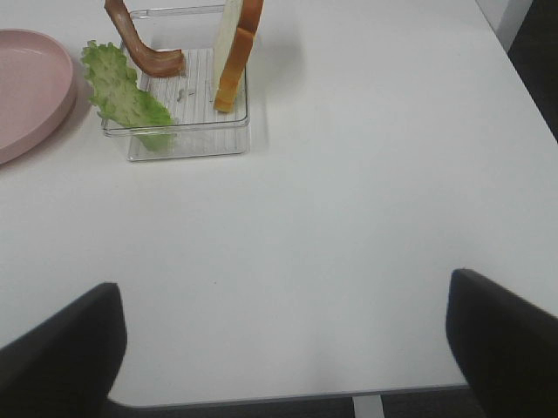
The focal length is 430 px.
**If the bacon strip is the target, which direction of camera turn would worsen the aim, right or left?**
right

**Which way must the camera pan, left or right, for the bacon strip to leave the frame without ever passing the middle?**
right

